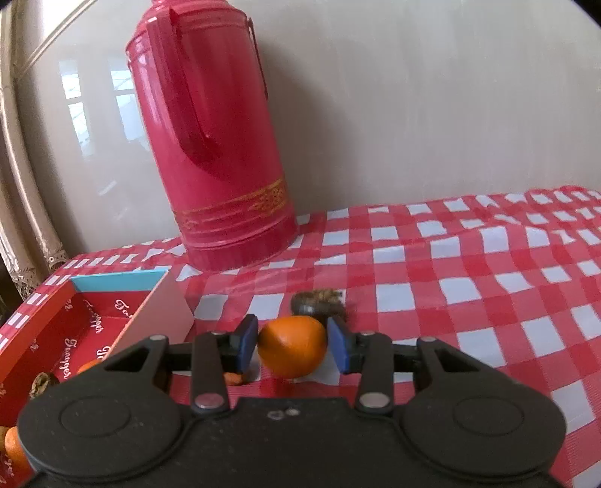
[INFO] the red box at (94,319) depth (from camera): 270 mm.
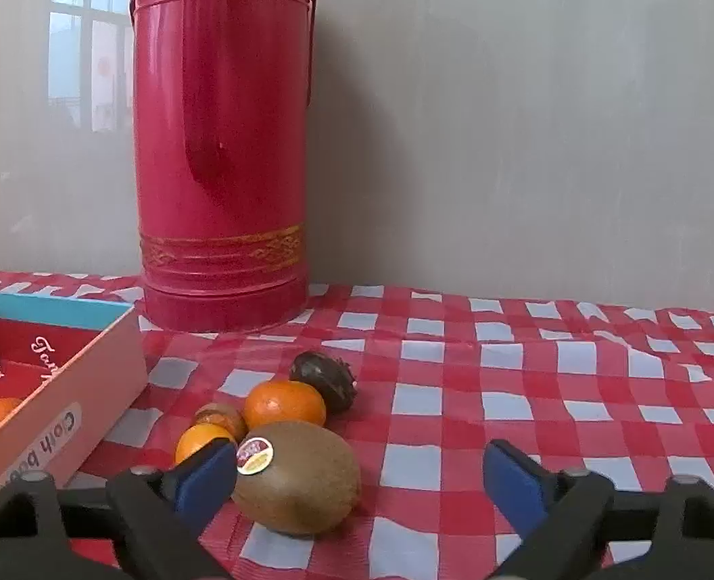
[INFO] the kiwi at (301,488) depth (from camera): 186 mm.
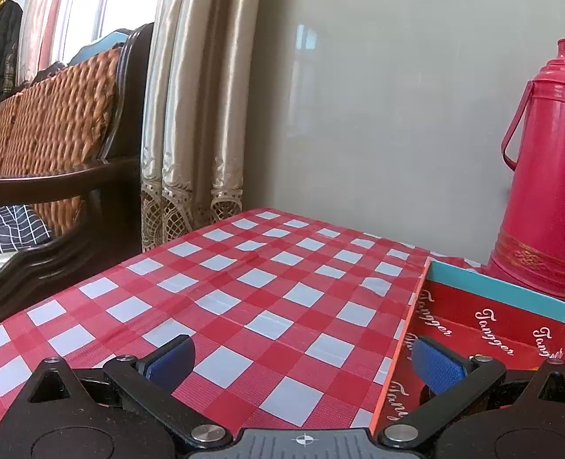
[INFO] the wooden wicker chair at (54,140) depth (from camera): 744 mm.
